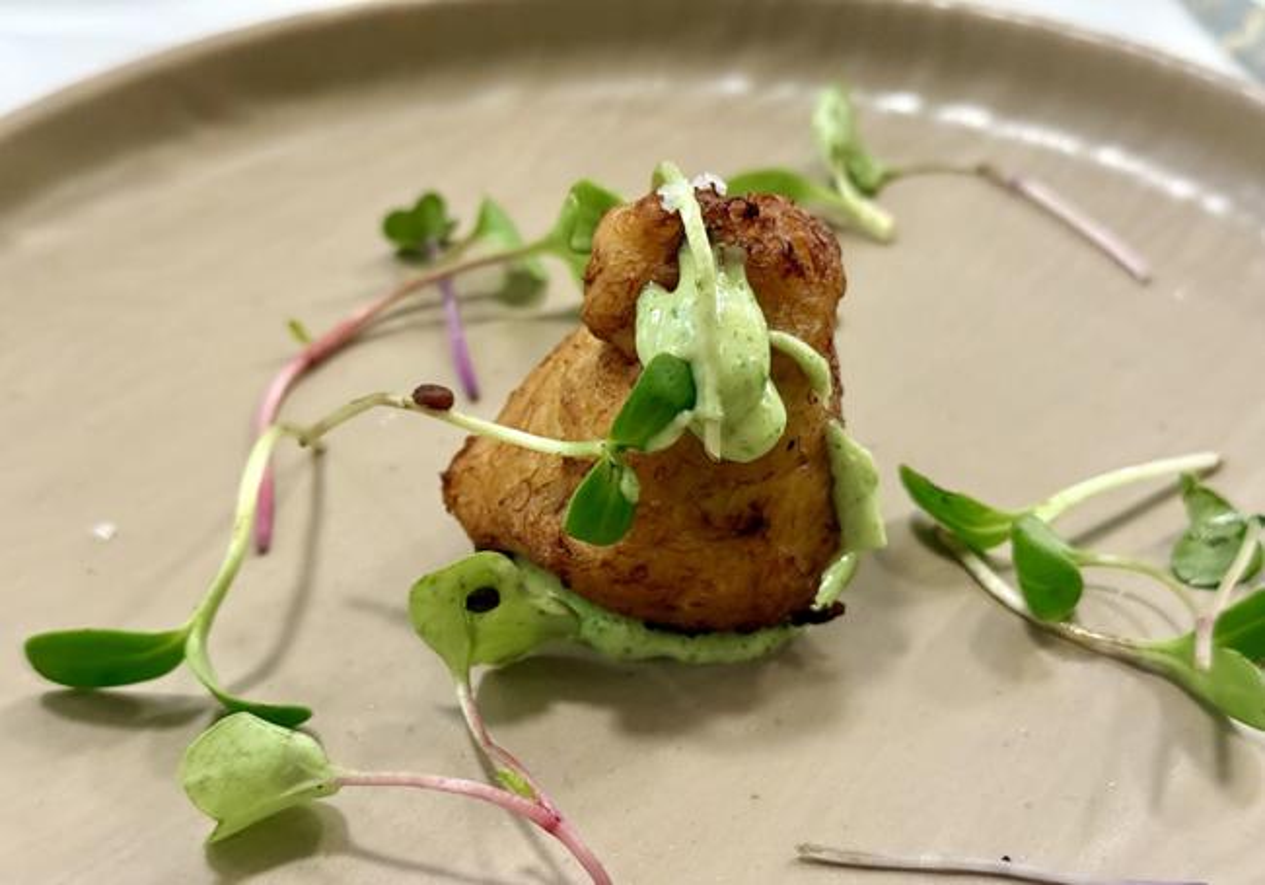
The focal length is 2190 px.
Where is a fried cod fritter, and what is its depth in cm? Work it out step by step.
Pixel: (682, 493)
Endpoints: (619, 609), (752, 197)
Size in pixels = sqrt((752 - 619)**2 + (609 - 197)**2) = 433 px
Physical size ~ 4.2 cm
Distance = focal length * physical size / size in pixels = 2190 * 4.2 / 433 = 21.2 cm
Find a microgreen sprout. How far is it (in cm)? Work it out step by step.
Pixel: (876, 177)
Endpoints: (732, 177), (1145, 259)
Size in pixels = sqrt((1145 - 732)**2 + (259 - 177)**2) = 421 px
Physical size ~ 5.7 cm
Distance = focal length * physical size / size in pixels = 2190 * 5.7 / 421 = 29.7 cm
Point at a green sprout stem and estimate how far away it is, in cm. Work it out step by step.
Pixel: (337, 345)
Endpoints: (255, 547), (543, 240)
Size in pixels = sqrt((543 - 255)**2 + (547 - 240)**2) = 421 px
Physical size ~ 5.0 cm
Distance = focal length * physical size / size in pixels = 2190 * 5.0 / 421 = 26.0 cm
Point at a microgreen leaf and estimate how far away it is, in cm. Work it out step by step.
Pixel: (483, 613)
Endpoints: (409, 605), (575, 625)
Size in pixels = sqrt((575 - 409)**2 + (625 - 605)**2) = 167 px
Physical size ~ 1.6 cm
Distance = focal length * physical size / size in pixels = 2190 * 1.6 / 167 = 21.0 cm
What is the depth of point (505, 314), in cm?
27.4
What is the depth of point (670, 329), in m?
0.20
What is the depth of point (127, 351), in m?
0.26
